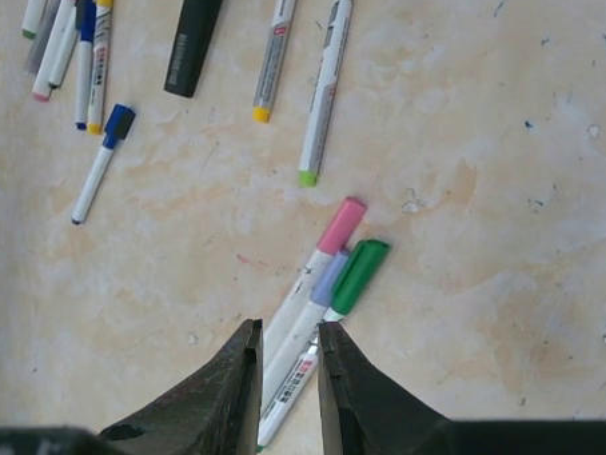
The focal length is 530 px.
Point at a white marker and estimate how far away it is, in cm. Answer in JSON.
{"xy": [339, 18], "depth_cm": 27.4}
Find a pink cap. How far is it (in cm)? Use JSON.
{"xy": [351, 211], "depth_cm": 26.6}
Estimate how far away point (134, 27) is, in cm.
39.3
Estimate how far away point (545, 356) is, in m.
0.217
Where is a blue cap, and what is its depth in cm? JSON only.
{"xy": [322, 292], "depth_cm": 27.2}
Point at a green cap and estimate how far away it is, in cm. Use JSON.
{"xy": [363, 264], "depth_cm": 25.7}
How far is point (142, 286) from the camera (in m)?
0.375
